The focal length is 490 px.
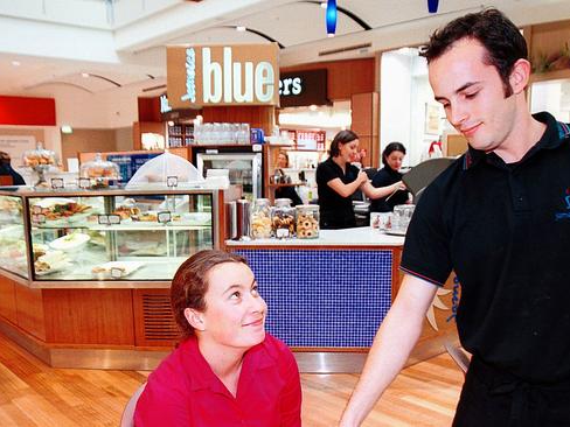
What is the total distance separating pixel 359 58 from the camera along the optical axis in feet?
31.0

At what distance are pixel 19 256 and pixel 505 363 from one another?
387 centimetres

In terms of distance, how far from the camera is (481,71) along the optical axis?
1.08m

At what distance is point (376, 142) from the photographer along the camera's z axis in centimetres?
904

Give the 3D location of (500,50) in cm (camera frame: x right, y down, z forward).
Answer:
(47, -36, 108)

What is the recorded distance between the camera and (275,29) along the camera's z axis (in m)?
8.90

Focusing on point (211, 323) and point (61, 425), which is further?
point (61, 425)

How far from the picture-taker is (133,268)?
362 cm

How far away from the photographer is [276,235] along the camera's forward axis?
3648mm

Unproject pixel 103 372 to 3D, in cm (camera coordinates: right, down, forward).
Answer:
(-136, 119, 369)

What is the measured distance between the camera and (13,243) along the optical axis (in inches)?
161

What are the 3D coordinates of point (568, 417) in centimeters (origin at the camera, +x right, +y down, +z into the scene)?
(65, 47, 113)

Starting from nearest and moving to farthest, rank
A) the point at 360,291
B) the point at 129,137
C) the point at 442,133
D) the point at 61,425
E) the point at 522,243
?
1. the point at 522,243
2. the point at 61,425
3. the point at 360,291
4. the point at 442,133
5. the point at 129,137

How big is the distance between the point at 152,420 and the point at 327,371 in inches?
101

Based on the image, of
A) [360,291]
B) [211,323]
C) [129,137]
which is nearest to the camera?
[211,323]

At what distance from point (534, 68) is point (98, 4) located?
744 cm

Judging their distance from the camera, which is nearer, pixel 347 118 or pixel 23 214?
pixel 23 214

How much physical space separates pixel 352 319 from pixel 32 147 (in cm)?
1470

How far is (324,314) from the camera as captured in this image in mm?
3568

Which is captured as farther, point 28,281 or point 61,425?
point 28,281

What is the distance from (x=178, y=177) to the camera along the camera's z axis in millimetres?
3785

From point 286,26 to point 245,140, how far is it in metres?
4.27

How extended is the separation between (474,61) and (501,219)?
0.37 metres
